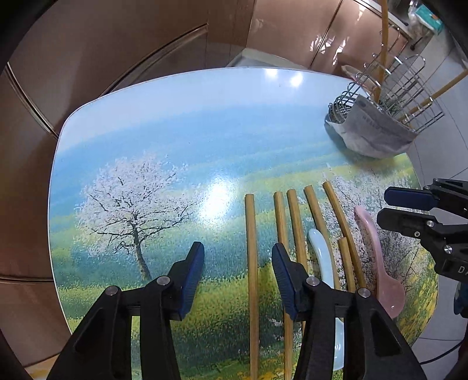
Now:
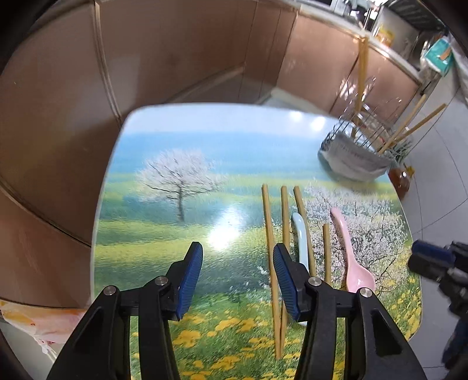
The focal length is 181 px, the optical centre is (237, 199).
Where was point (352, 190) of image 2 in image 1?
[373, 172]
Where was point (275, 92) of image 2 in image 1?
[247, 52]
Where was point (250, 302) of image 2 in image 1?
[266, 358]
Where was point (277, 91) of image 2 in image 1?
[248, 51]
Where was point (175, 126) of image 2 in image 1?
[115, 122]
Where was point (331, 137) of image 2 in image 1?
[345, 104]
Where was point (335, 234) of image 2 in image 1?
[362, 243]
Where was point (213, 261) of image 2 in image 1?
[207, 327]
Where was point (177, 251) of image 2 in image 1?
hidden
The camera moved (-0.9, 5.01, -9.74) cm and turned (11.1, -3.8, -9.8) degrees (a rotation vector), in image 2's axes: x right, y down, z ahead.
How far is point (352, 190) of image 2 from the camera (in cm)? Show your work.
Match in image 1: (373, 172)
Lens distortion: too large to triangulate
Depth ≈ 28.2 cm
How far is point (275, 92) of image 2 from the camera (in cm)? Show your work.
Match in image 1: (247, 52)
Lens distortion: too large to triangulate
Depth ≈ 117.4 cm
